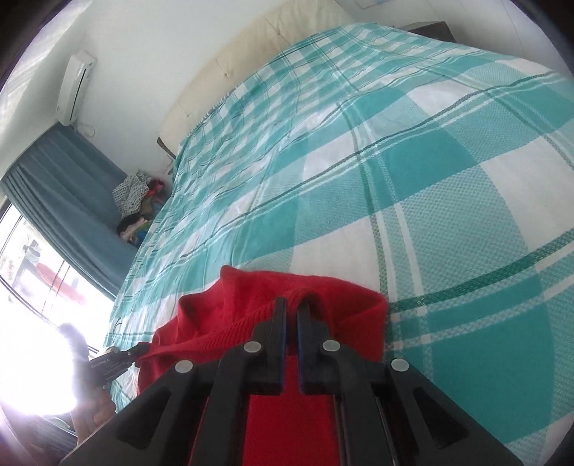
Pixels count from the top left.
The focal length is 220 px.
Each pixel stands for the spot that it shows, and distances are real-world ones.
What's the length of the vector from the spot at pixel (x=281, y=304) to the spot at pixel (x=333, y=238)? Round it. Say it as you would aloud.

nine centimetres

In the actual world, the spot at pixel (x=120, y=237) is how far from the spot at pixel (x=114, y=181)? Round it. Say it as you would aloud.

seventy-four centimetres

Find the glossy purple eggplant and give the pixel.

not found

